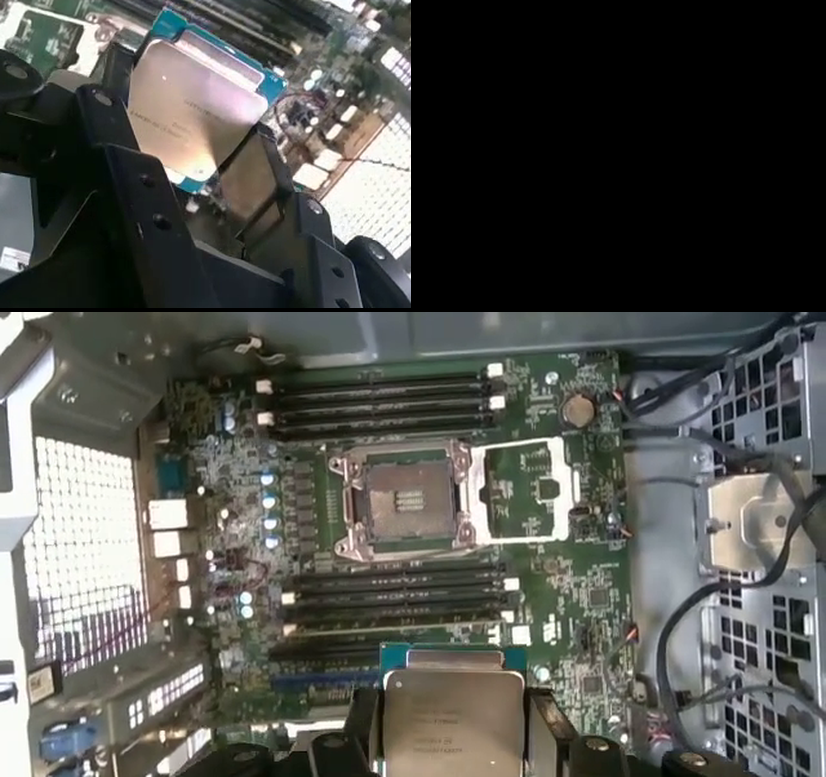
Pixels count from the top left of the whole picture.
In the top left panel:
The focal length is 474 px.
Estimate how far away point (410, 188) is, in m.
0.286
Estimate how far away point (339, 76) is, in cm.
34.9
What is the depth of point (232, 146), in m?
0.149
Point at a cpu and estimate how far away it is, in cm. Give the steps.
Pixel: (190, 107)
Edges: (138, 53), (240, 141)
Size in pixels = √((240 - 138)² + (141 - 53)²) = 135 px
Actual size ≈ 4.2 cm
Depth = focal length · actual size / size in pixels = 474 · 4.2 / 135 = 14.7 cm
